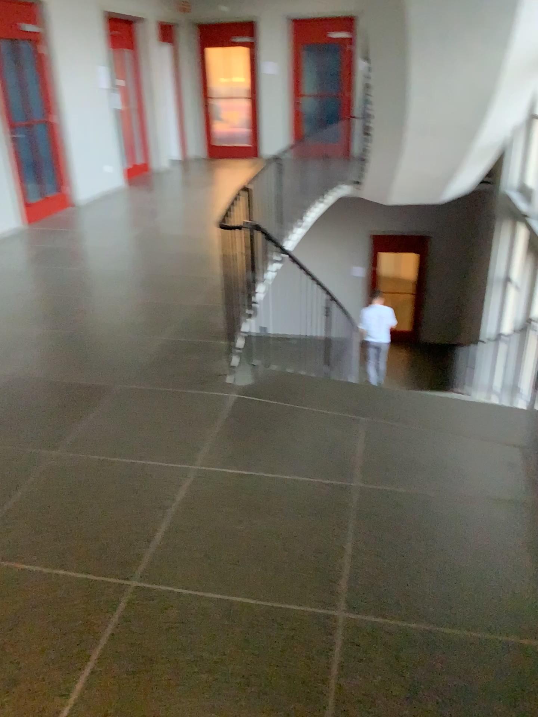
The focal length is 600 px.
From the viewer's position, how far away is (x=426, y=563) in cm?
212

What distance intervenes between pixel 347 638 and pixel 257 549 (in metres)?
0.49

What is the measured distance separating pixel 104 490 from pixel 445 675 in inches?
59.0

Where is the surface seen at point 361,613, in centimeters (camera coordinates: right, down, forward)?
(30, 85, 192)

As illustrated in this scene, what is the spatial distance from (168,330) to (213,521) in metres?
1.99

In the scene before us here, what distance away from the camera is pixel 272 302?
4.64 m

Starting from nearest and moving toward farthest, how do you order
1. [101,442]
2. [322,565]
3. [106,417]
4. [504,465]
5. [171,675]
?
[171,675] → [322,565] → [504,465] → [101,442] → [106,417]

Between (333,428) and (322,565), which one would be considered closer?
(322,565)

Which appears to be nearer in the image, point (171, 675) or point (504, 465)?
point (171, 675)

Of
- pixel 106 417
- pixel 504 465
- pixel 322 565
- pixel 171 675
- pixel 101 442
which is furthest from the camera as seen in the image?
pixel 106 417

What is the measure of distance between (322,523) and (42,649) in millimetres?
1057

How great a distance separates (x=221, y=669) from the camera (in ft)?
5.78

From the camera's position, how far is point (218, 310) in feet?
14.4

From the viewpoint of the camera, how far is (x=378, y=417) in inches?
120

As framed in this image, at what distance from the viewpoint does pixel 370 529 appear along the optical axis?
228 centimetres

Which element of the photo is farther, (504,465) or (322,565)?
(504,465)

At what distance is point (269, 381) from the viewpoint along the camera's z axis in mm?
3398

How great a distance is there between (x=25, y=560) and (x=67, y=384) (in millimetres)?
1405

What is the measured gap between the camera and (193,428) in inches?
117

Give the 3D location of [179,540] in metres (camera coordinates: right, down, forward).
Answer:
(-0.33, 0.72, 2.25)

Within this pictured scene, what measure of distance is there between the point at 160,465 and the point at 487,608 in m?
1.46

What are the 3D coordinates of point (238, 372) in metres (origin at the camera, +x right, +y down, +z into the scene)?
(-0.18, 0.13, 3.54)

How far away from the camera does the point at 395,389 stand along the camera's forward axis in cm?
337
